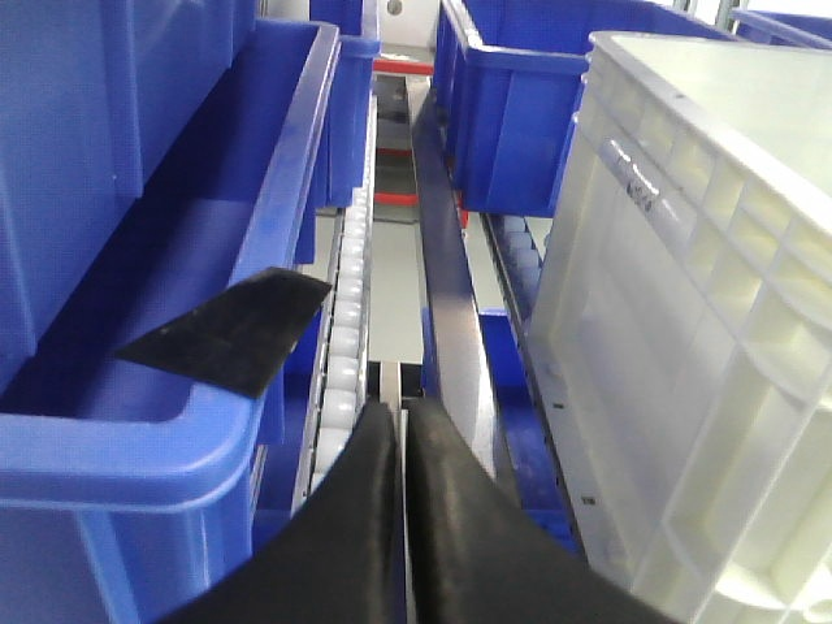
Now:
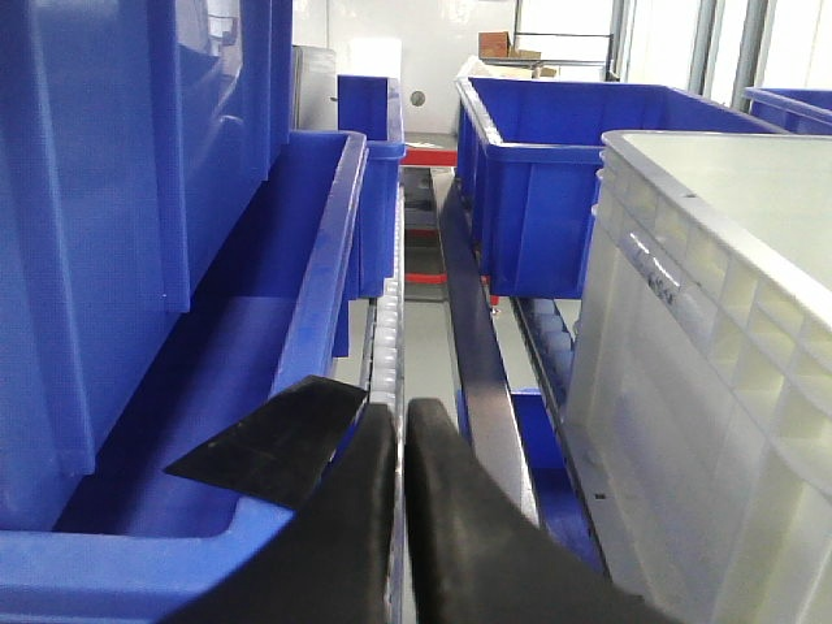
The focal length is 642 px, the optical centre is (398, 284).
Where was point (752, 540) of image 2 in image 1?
[711, 443]
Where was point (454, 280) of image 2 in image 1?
[425, 192]
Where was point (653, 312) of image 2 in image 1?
[628, 222]
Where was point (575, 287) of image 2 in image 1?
[547, 205]
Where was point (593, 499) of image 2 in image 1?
[551, 409]
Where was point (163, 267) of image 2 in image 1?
[111, 145]
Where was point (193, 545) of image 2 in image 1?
[142, 429]
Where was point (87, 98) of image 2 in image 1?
out of view
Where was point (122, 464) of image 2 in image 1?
[76, 362]
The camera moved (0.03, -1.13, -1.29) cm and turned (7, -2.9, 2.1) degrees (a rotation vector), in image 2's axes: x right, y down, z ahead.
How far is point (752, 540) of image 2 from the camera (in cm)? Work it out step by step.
In image 1: (711, 443)
Lens distortion: small
Corrected for the turn = (711, 443) rotated by (-7, 2.9, -2.1) degrees = (773, 522)
Disparity in x = 773 - 752 = 21 px
Pixels from centre = 773 - 398 = 375 px
Depth = (focal length * move right - pixels from centre * move ahead) / disparity = (642 * 0.03 - 375 * (-1.29)) / 21 = (19.26 - (-483.75)) / 21 = 503.01 / 21 = 24.0 cm
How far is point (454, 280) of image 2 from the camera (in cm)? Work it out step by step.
In image 1: (425, 192)
Lens distortion: small
Corrected for the turn = (425, 192) rotated by (-7, 2.9, -2.1) degrees = (455, 269)
Disparity in y = 269 - 280 = -11 px
Pixels from centre = 269 - 284 = -15 px
Depth = (focal length * move down - pixels from centre * move ahead) / disparity = (642 * (-1.13) - (-15) * (-1.29)) / (-11) = (-725.46 - 19.35) / (-11) = -744.81 / (-11) = 67.7 cm
